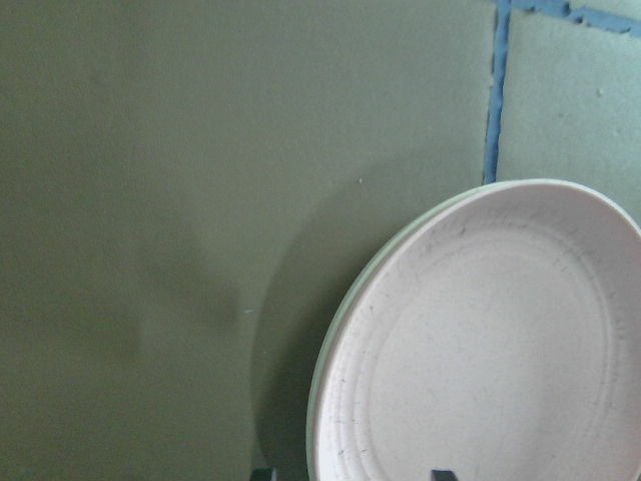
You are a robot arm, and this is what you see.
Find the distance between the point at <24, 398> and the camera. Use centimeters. 18.6
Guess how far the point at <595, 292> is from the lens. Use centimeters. 27.4
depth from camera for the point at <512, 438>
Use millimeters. 270
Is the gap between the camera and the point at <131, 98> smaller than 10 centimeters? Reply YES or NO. NO
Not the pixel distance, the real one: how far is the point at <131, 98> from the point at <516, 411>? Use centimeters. 25.8
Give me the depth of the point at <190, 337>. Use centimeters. 20.7
